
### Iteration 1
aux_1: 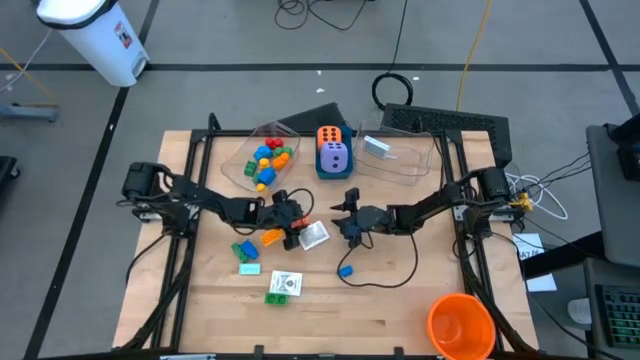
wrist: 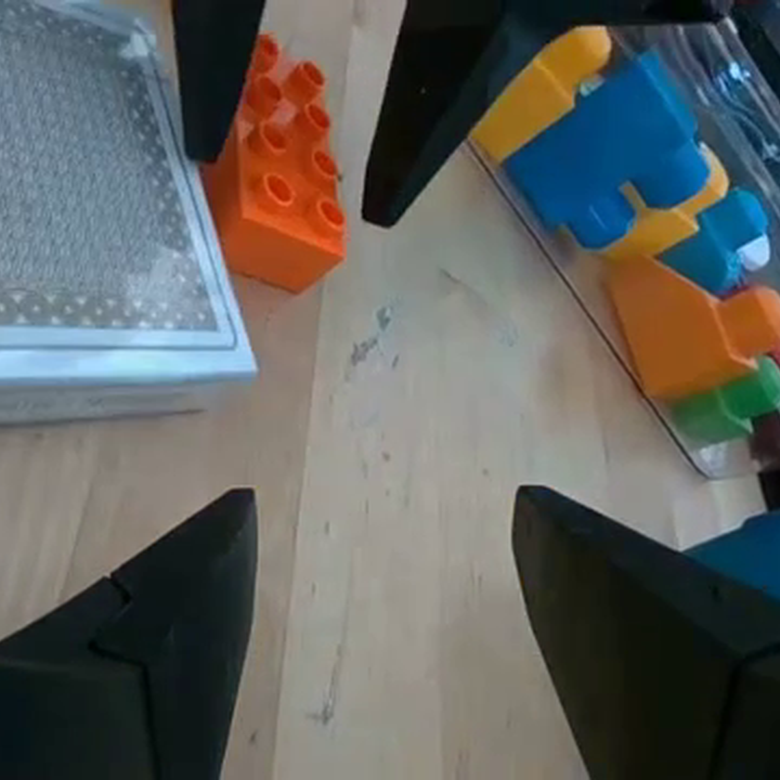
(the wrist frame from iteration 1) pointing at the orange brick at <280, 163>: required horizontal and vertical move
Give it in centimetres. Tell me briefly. 1.9 cm left and 4.8 cm up should do it.

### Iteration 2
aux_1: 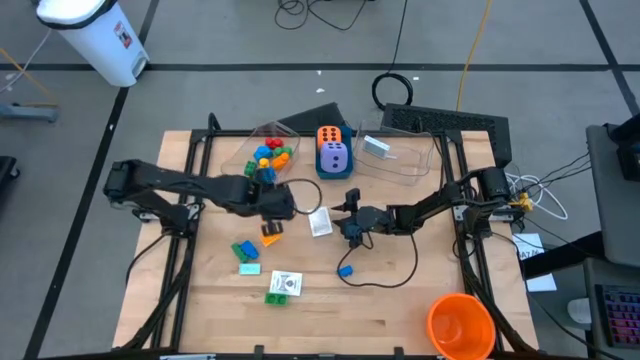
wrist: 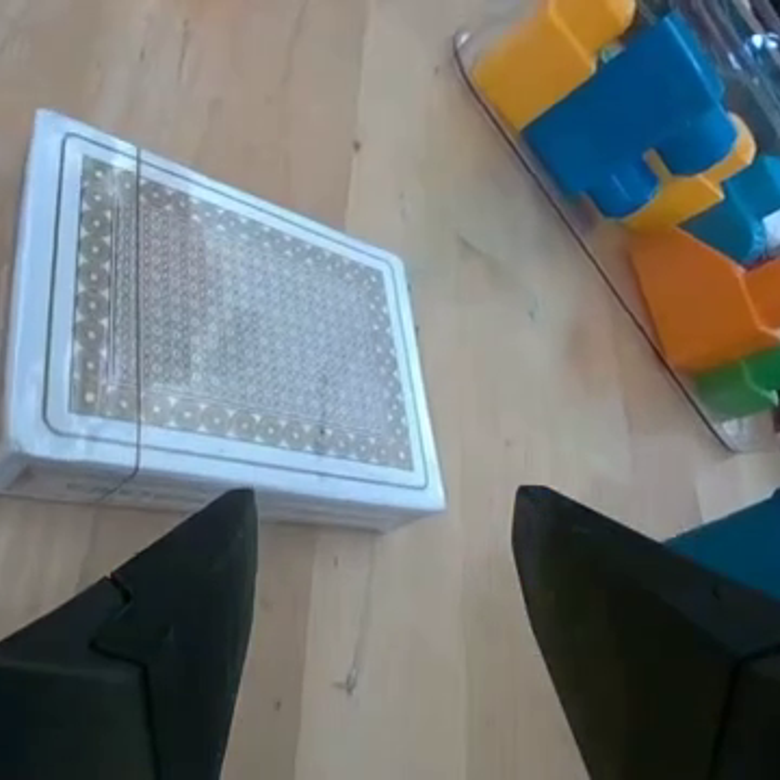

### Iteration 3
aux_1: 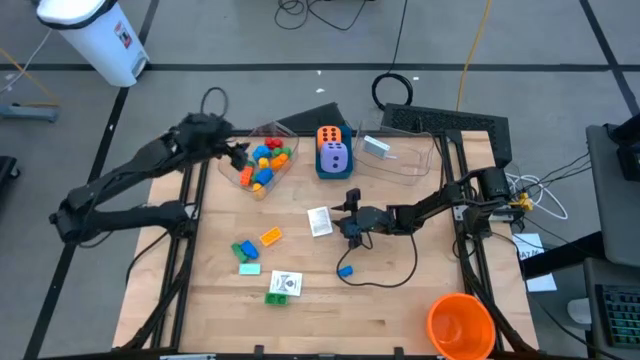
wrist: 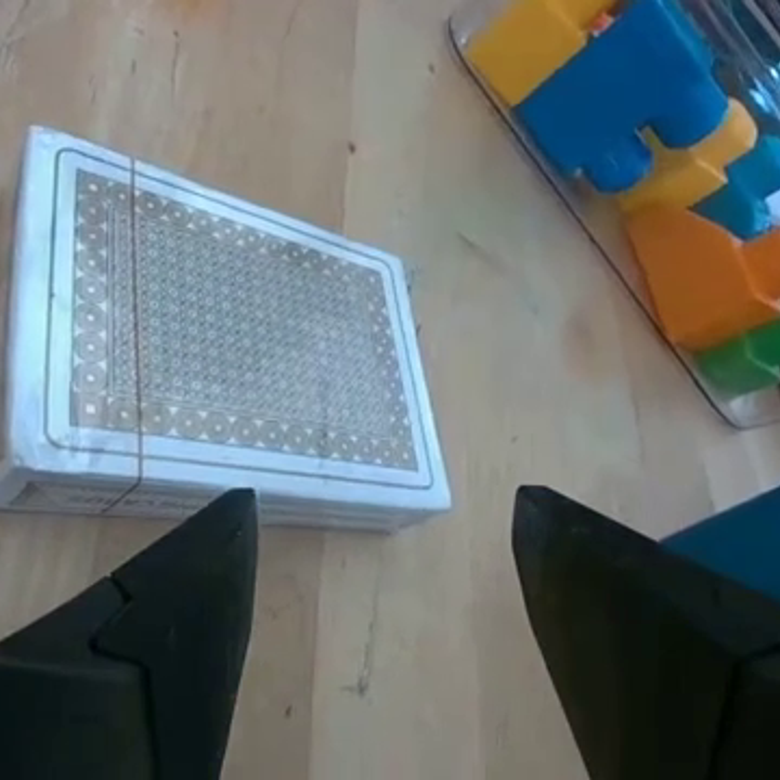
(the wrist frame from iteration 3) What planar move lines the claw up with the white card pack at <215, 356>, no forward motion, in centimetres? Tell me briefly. 2.9 cm left and 1.7 cm up to line up with the white card pack at <215, 356>.
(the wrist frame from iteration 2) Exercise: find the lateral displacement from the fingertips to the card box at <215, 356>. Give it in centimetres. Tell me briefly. Best guess: 2.9 cm left.
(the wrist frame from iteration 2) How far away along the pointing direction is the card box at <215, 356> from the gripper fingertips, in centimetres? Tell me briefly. 2.7 cm in the pointing direction.
